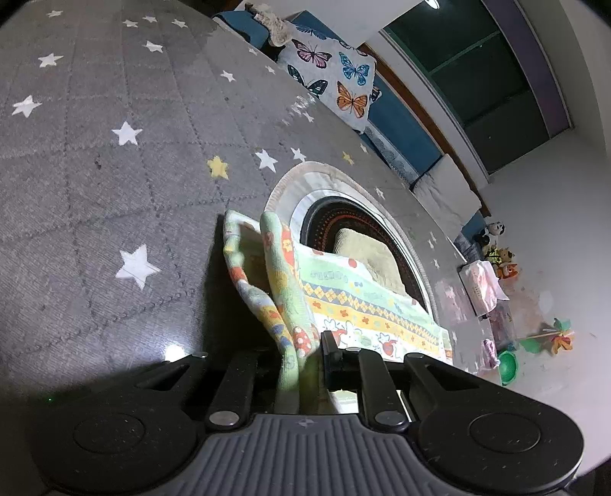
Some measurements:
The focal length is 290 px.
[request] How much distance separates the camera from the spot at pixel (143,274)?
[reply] around 5.1 in
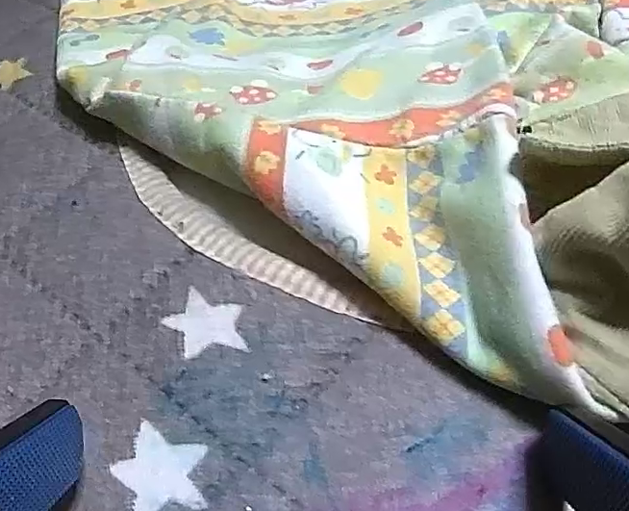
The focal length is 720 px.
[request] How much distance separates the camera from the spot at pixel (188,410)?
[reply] around 6.6 in
